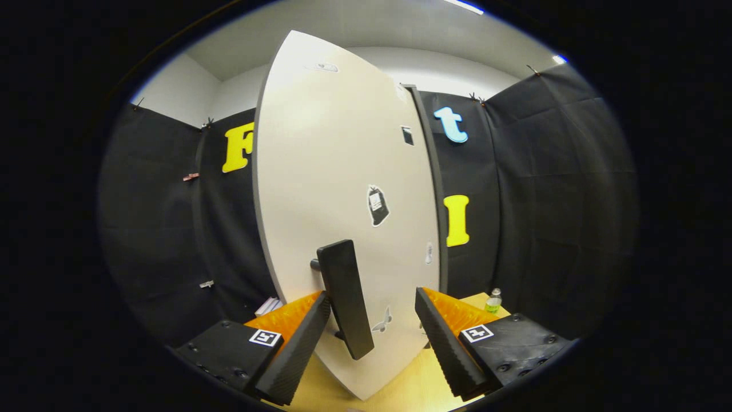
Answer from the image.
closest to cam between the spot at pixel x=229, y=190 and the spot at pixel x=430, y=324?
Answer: spot at pixel x=430, y=324
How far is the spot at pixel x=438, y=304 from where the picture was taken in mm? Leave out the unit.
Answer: 110
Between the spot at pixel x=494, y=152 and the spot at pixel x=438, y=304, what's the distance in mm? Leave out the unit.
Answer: 1153
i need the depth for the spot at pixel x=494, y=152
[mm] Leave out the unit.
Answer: 888
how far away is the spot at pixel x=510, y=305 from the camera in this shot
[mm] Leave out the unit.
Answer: 783
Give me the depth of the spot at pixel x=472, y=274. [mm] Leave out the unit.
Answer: 952
